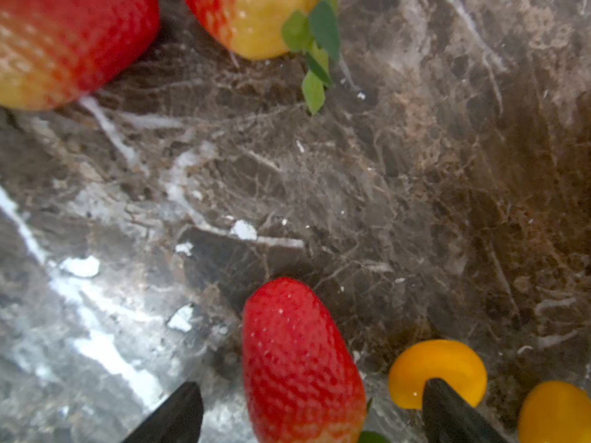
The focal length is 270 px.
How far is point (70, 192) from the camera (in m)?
0.097
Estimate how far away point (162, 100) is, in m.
0.100
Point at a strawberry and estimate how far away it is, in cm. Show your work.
Pixel: (304, 389)
Opposite edges: (245, 393), (351, 358)
Span in pixels = sqrt((351 - 245)^2 + (393 - 358)^2) = 112 px
Physical span: about 3.7 cm
Depth = focal length * physical span / span in pixels = 270 * 3.7 / 112 = 8.9 cm
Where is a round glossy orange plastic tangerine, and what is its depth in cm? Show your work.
Pixel: (444, 359)
Opposite edges: (389, 375), (486, 372)
Span in pixels = sqrt((486 - 389)^2 + (375 - 372)^2) = 97 px
Physical span: about 3.8 cm
Depth = focal length * physical span / span in pixels = 270 * 3.8 / 97 = 10.6 cm
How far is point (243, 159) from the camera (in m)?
0.106
